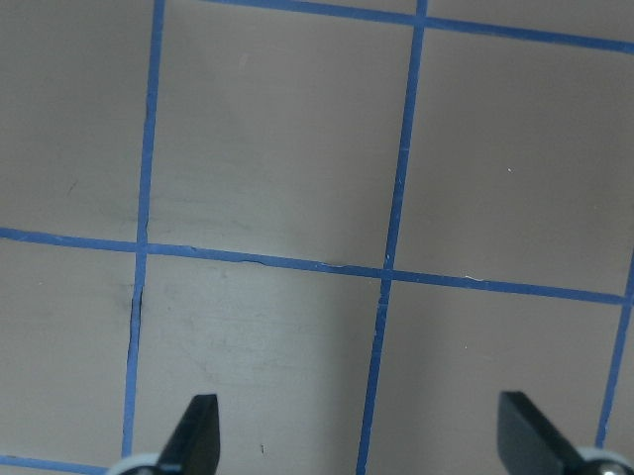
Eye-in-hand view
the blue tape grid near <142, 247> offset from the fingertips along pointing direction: 11.4 in.
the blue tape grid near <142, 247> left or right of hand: Left.
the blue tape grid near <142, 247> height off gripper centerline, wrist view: 0.7 in up.
